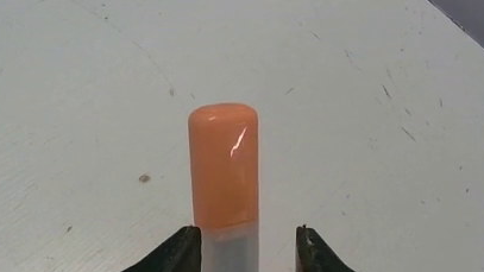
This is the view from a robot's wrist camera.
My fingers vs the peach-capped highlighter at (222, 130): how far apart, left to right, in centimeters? Left: 0.8cm.
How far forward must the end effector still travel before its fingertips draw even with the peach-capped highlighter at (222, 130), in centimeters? Roughly 2.5cm.
